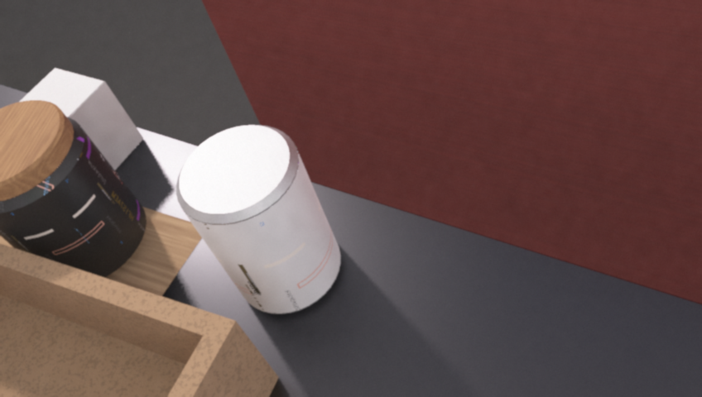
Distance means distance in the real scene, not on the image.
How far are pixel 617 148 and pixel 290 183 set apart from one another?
532 millimetres

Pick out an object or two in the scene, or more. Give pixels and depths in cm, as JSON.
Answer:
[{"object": "can", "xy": [261, 217], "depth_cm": 35.4}]

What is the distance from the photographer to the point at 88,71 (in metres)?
2.16

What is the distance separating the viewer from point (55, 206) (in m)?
0.42

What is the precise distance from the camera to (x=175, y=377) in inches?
16.50

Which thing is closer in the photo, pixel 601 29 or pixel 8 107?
pixel 8 107

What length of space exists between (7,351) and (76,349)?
5.5 cm

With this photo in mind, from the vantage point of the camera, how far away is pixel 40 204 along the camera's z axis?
0.42 m

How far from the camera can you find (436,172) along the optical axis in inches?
38.84

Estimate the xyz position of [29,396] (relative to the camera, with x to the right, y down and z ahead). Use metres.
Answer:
(-0.215, 0.132, 0.435)

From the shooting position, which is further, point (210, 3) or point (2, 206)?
point (210, 3)

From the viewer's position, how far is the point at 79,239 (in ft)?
1.47

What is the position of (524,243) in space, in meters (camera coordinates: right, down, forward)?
(0.270, 0.070, 1.015)

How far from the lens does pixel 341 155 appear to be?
42.83 inches

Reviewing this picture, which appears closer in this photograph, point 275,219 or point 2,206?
point 275,219

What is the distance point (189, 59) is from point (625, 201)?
157.4cm

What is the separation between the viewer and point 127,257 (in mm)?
485

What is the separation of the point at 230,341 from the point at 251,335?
3.22 inches
